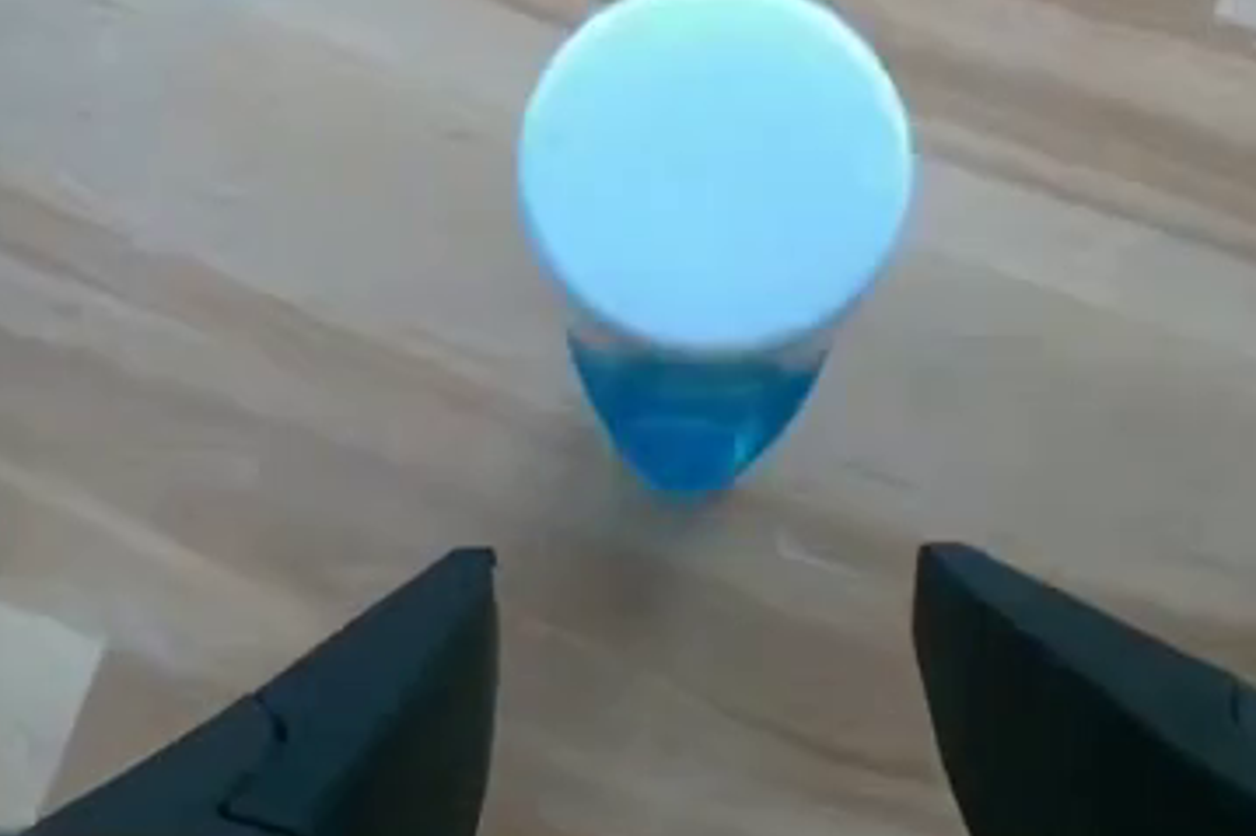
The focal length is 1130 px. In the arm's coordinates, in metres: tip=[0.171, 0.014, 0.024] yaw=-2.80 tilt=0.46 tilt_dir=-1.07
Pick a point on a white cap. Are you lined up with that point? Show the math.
White cap: pixel (715, 204)
Going straight down, the gripper lands at: (722, 558)
Error right in the image: about -0.002 m
Error up in the image: about 0.024 m
Image right, in the arm's axes = (cos(yaw), sin(yaw)) = (cos(-2.80), sin(-2.80)) = (-0.942, -0.335)
Image up, in the arm's axes = (-sin(yaw), cos(yaw)) = (0.335, -0.942)
Move = error right * image right + error up * image up = -0.002 * (-0.942, -0.335) + 0.024 * (0.335, -0.942) = (0.010, -0.022) m
New position = tip + move = (0.171, 0.014) + (0.010, -0.022) = (0.181, -0.008) m
Distance to move = sqrt(0.010^2 + (-0.022)^2) = 0.024 m
Lined up (within 0.02 m)? 0.024 >= 0.02, so no
